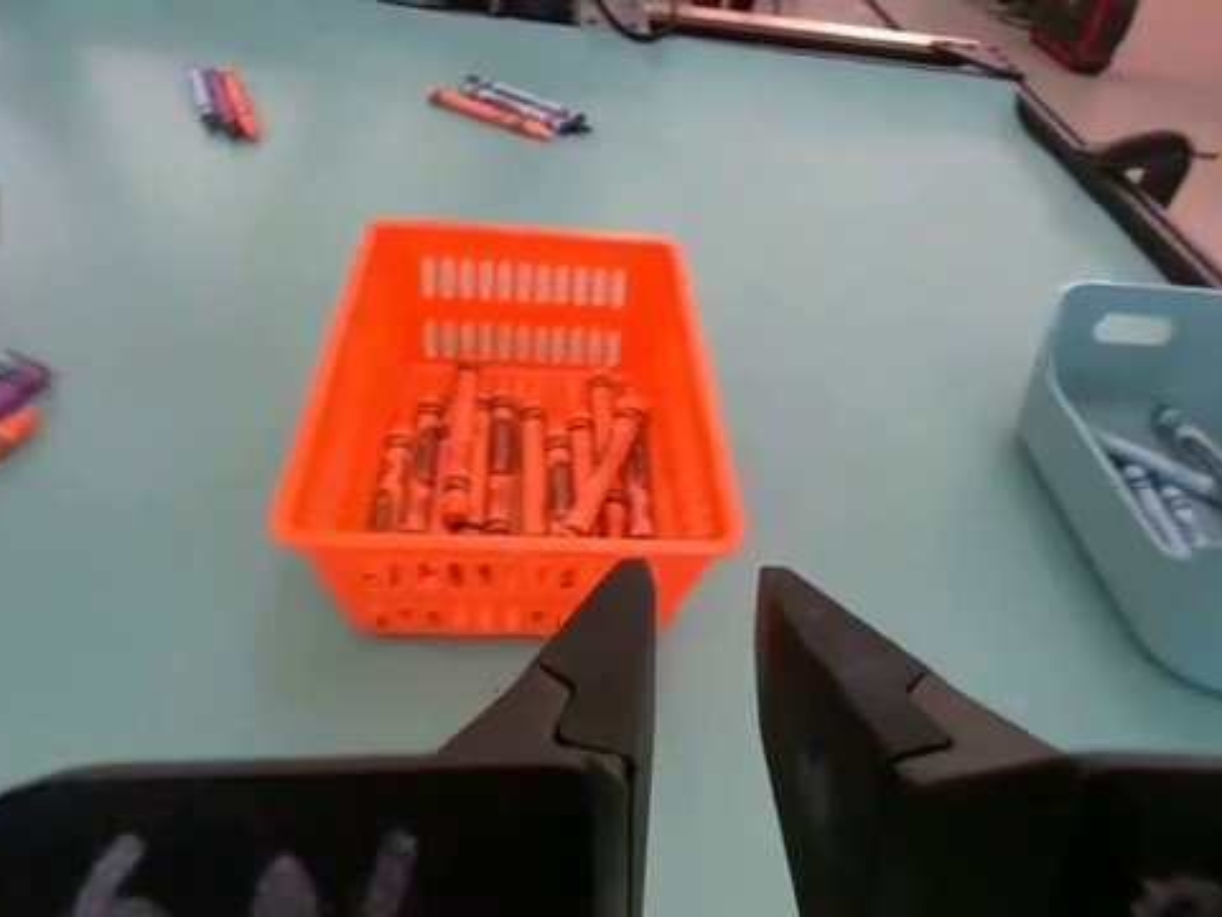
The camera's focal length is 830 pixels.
<question>In camera terms, the target is the orange tray at pixel <556, 304>: what left/right, up/down and forward/back move should the blue-grey crayon at pixel <1195, 482> make to get there?
a) right: 24.5 centimetres, down: 6.7 centimetres, back: 0.4 centimetres
b) right: 24.5 centimetres, up: 6.7 centimetres, back: 0.4 centimetres
c) left: 24.5 centimetres, down: 6.7 centimetres, back: 0.4 centimetres
d) left: 24.5 centimetres, up: 6.7 centimetres, back: 0.4 centimetres</question>
<answer>d</answer>
<question>Quick check: is the orange tray at pixel <556, 304> too wide for fingers that open to 4.7 centimetres?
a) No
b) Yes</question>
<answer>b</answer>
